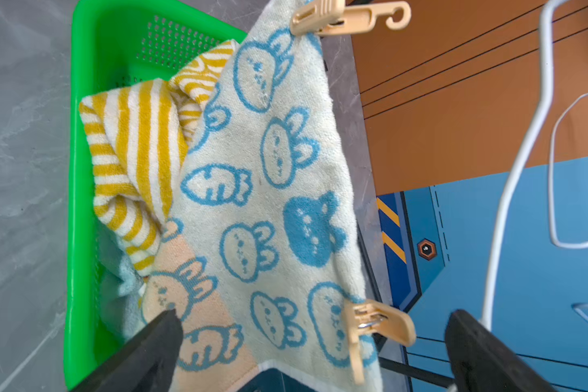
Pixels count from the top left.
Is more or less of the striped towel at x=135, y=151 found on the photo's left half than on its right half?
More
Someone sharing the camera's viewpoint is told to glance toward the striped towel at x=135, y=151. With 12 o'clock straight ahead, should they glance nearer 3 o'clock or 9 o'clock?
9 o'clock
